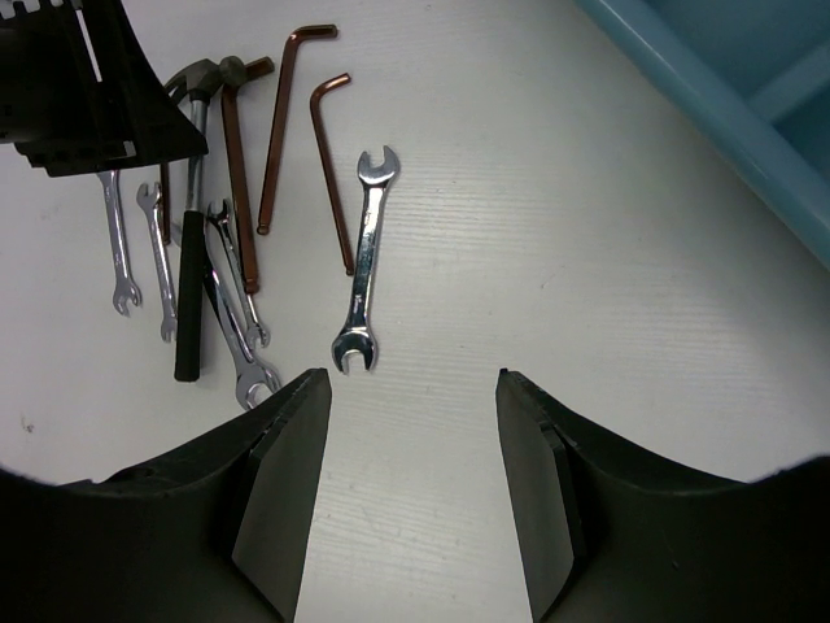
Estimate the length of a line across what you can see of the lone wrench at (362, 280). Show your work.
Physical size ≈ 12.9 cm
Endpoints: (354, 353), (377, 166)
Apparent size = √((377 - 354)² + (353 - 166)²) = 188 px
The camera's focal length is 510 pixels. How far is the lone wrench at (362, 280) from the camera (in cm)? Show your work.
Distance = focal length × physical size / apparent size = 510 × 12.9 / 188 = 35.0 cm
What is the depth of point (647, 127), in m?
0.302
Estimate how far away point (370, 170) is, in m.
0.353
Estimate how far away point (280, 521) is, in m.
0.099
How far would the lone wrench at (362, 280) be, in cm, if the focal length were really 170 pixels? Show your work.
Distance = focal length × physical size / apparent size = 170 × 12.9 / 188 = 11.7 cm
